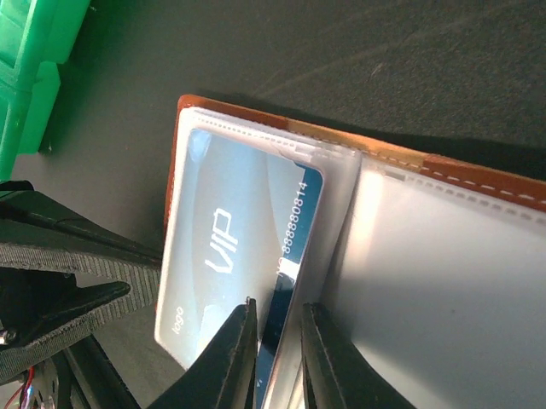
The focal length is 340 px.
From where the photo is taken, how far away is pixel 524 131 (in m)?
0.063

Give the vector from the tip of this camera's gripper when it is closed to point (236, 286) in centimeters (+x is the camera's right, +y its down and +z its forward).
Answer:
(-1.3, -0.8, 0.9)

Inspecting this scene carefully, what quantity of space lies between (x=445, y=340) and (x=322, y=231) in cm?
3.6

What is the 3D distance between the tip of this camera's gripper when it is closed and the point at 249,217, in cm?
3.1

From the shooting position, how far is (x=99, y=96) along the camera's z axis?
21.1cm

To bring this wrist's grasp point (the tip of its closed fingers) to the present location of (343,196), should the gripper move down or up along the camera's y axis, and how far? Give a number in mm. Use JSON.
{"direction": "up", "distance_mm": 36}

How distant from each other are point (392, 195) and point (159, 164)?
11.8 centimetres

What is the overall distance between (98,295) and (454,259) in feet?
0.461

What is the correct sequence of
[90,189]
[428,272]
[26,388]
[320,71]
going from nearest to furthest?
[428,272], [320,71], [90,189], [26,388]

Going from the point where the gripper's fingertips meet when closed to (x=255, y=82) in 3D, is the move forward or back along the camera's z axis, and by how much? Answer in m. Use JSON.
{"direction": "forward", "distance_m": 0.018}

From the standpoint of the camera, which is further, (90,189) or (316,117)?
(90,189)

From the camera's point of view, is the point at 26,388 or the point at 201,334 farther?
the point at 26,388

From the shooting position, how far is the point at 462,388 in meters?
0.068

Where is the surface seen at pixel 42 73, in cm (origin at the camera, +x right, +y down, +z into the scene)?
(-16.9, -9.8, 24.6)

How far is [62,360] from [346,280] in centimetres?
27.8

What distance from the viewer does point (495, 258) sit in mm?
63

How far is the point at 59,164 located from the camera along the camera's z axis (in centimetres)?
27.7

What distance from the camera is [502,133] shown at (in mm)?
65

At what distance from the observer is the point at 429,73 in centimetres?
7.5

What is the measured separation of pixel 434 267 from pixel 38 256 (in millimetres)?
132

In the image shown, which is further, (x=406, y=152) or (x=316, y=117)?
(x=316, y=117)

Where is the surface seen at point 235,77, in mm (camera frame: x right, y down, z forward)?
(-12, -46, 120)

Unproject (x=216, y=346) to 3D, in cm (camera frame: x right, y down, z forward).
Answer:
(-1.1, 2.8, 6.7)

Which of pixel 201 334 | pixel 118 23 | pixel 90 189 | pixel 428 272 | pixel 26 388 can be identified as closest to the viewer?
pixel 428 272

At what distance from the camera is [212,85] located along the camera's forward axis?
0.130 m

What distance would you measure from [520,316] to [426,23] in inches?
2.53

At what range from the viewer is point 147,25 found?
0.541 ft
